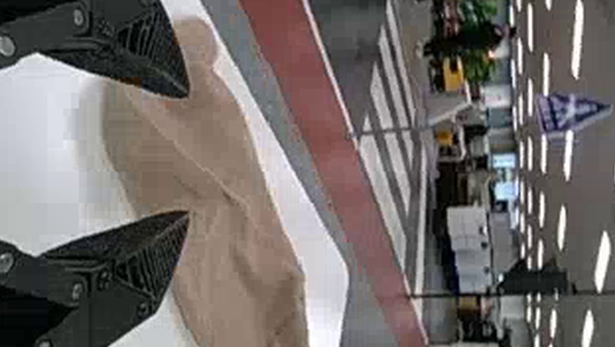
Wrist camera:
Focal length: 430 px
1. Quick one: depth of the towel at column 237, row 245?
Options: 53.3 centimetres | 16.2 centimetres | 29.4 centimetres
53.3 centimetres
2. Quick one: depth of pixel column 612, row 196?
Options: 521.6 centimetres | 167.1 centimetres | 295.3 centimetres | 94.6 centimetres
521.6 centimetres
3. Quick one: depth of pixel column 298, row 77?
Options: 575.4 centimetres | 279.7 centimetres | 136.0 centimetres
279.7 centimetres
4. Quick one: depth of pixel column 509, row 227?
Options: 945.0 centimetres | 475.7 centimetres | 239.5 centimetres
945.0 centimetres
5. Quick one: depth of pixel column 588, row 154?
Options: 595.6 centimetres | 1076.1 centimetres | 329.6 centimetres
595.6 centimetres
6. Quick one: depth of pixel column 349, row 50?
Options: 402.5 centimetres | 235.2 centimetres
402.5 centimetres
